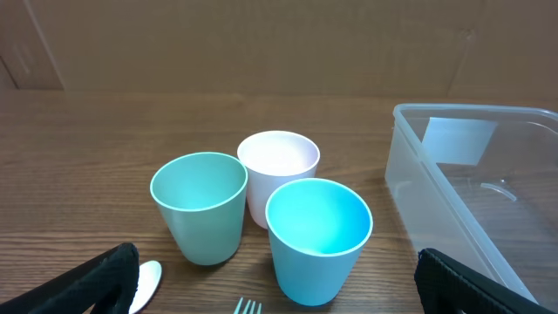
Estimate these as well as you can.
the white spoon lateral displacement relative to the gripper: Left: 11 centimeters.
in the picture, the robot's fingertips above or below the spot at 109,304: Above.
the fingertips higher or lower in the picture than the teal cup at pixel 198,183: Lower.
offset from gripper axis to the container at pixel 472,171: Right: 25 centimeters; down: 11 centimeters.
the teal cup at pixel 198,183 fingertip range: 20 centimeters.
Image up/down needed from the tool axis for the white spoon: Down.
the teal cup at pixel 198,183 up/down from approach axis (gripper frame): Down: 7 centimeters.
